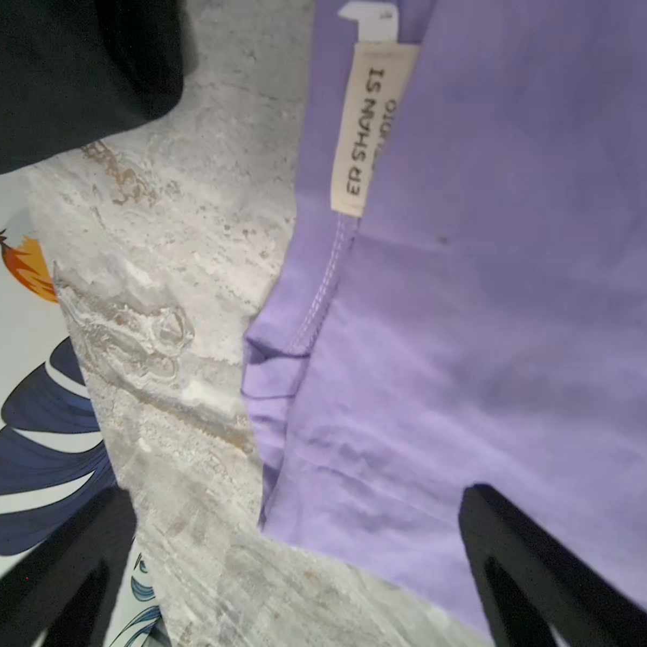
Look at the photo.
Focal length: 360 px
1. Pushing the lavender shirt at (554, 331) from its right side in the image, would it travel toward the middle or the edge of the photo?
the middle
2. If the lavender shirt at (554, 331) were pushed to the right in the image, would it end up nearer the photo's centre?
no
